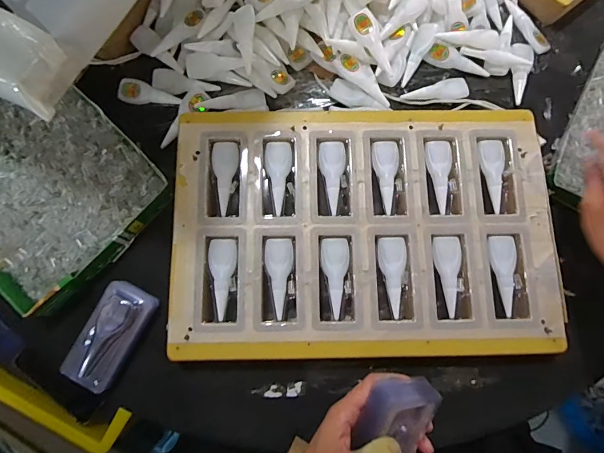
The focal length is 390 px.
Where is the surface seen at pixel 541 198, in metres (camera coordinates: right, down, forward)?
(0.269, -0.032, 0.433)

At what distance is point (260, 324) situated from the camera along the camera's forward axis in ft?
1.324

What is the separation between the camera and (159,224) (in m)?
0.456

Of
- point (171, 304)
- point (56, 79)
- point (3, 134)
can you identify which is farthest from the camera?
point (3, 134)

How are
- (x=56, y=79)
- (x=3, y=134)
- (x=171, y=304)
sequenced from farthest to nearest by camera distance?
1. (x=3, y=134)
2. (x=171, y=304)
3. (x=56, y=79)

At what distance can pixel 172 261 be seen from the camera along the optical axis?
41.9cm

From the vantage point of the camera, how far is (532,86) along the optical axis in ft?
1.651

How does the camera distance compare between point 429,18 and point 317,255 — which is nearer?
point 317,255

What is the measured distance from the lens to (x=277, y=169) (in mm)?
441

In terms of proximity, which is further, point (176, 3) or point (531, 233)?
point (176, 3)

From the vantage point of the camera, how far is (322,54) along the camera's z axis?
0.476 metres

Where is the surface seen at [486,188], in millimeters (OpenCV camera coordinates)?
(212, -44, 445)

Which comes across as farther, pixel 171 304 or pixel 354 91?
pixel 354 91

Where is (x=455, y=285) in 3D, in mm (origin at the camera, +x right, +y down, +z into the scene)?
(166, 64, 417)

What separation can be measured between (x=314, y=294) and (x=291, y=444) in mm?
167

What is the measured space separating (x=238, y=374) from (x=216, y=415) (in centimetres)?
5.6

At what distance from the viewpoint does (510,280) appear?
1.380ft

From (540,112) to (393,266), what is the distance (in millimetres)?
289

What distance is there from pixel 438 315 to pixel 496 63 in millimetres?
332

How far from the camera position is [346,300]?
0.419 meters

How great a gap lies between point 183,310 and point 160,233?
0.104 m

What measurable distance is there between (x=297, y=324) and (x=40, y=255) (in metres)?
0.303

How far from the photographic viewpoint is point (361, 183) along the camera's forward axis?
17.15 inches
